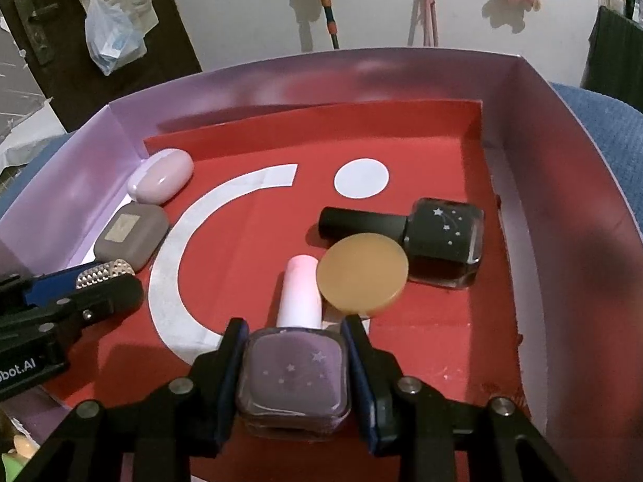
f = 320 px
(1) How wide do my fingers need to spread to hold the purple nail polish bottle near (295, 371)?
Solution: 3.2 centimeters
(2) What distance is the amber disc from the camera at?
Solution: 12.5 centimeters
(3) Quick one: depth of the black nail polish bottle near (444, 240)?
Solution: 12.1 centimeters
